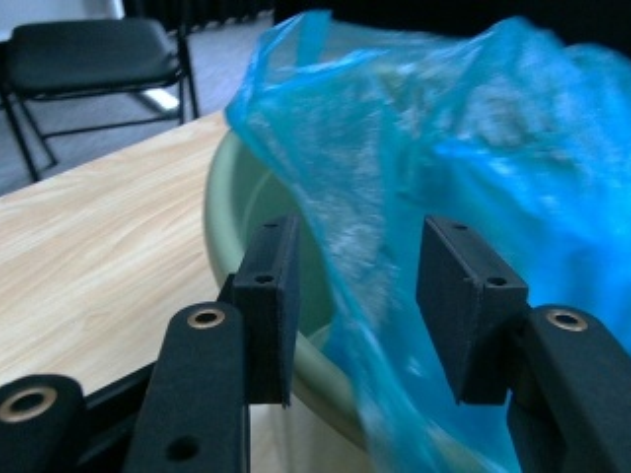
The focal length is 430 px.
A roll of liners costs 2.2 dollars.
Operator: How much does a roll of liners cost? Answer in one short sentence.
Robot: A roll of liners costs 2.2 dollars.
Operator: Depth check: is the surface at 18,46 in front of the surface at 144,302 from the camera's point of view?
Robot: No.
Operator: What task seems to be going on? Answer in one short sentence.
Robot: The gripper seems to be handling a blue plastic bag at a green container.
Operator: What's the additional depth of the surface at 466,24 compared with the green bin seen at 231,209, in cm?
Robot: About 106 centimeters further away.
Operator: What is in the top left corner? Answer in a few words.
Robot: A black folding chair
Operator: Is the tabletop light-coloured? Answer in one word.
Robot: Yes
